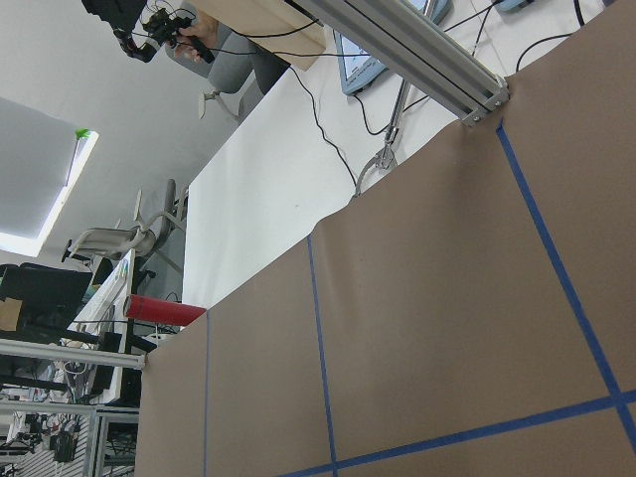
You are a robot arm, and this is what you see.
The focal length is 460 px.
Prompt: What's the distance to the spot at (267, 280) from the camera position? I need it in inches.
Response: Approximately 37.4 inches.

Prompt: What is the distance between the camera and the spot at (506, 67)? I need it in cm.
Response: Roughly 74.6 centimeters from the viewpoint.

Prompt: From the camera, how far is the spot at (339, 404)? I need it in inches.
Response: Around 27.3 inches.

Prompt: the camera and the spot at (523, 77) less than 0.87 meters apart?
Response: yes

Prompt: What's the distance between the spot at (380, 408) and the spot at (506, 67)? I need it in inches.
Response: Somewhere around 22.4 inches.

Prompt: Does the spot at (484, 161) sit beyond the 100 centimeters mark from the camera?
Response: no

